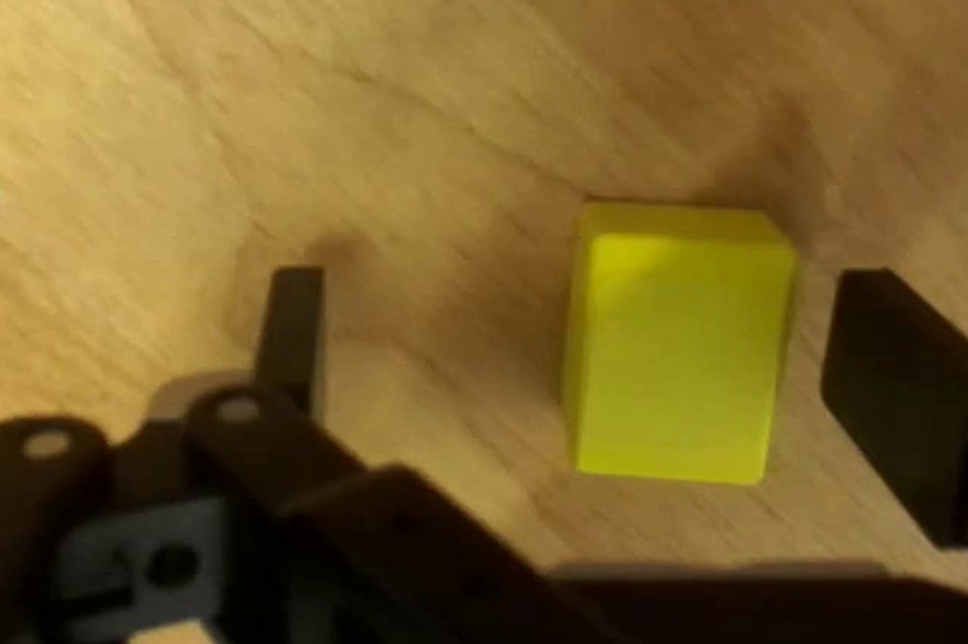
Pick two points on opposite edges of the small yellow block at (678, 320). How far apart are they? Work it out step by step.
Actual size ≈ 4.1 cm
Edge pixels: (663, 480), (690, 206)
Apparent size = √((690 − 663)² + (480 − 206)²) = 275 px
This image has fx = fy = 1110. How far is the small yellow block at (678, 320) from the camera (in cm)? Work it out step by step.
Depth = focal length × actual size ÷ apparent size = 1110 × 4.1 ÷ 275 = 16.5 cm
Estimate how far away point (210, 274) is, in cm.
18.3
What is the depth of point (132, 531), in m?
0.11
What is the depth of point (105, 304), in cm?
18.6
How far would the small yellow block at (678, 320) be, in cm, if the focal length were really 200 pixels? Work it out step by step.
Depth = focal length × actual size ÷ apparent size = 200 × 4.1 ÷ 275 = 3.0 cm
